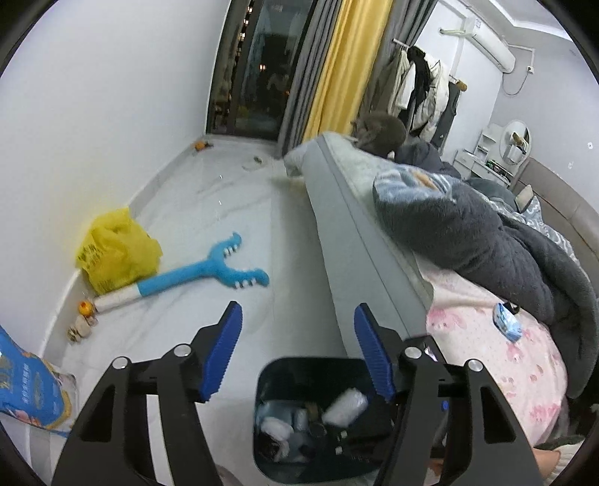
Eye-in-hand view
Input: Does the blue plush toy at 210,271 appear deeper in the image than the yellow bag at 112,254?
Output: Yes
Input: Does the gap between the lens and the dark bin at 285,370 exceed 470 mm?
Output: No
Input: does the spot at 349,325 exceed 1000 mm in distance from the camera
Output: No
